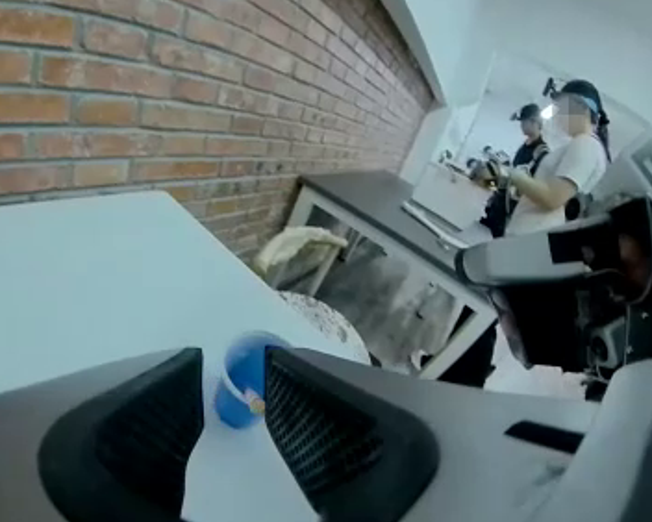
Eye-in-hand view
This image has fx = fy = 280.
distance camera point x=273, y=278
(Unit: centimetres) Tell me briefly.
About 131.5 centimeters from the camera.
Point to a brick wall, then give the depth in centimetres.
x=15, y=23, 13.1 centimeters
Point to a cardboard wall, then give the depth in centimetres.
The camera can't see the cardboard wall from here.
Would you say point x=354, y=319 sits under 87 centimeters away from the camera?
no
